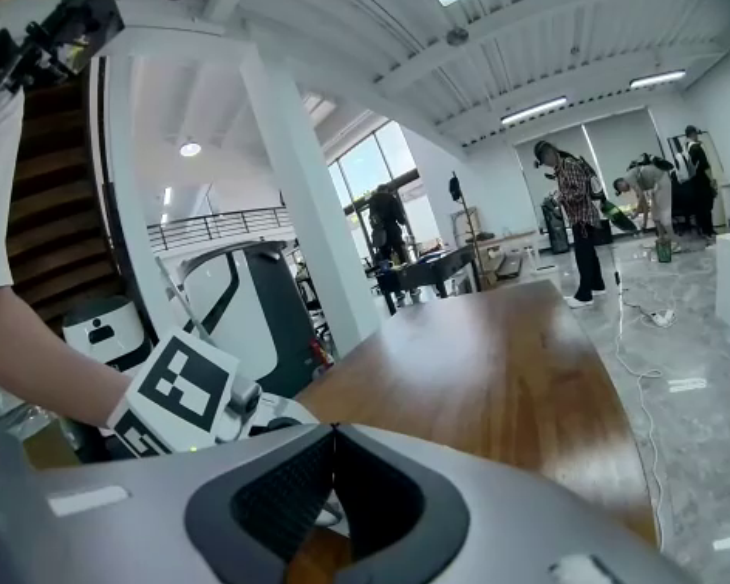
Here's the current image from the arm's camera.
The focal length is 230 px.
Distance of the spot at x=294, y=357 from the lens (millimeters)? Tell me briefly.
The z-distance from the camera to the spot at x=294, y=357 is 1369 millimeters.
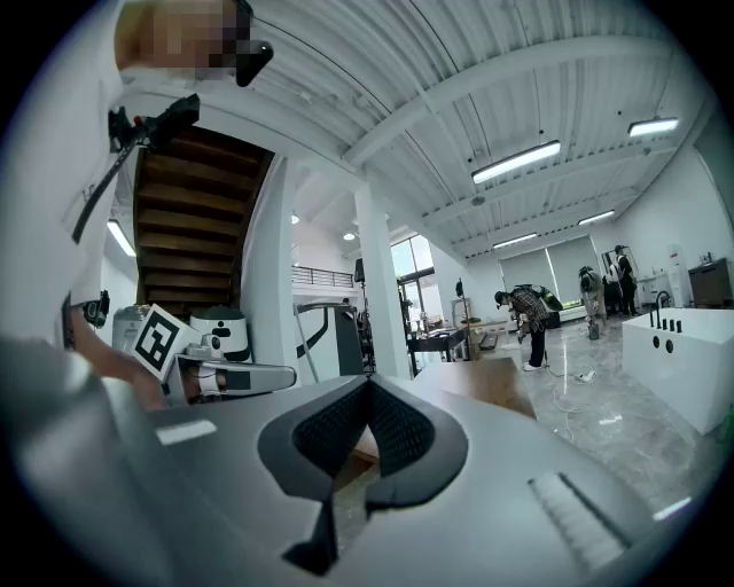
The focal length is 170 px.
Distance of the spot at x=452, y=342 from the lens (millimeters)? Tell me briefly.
The z-distance from the camera to the spot at x=452, y=342 is 1758 millimeters.
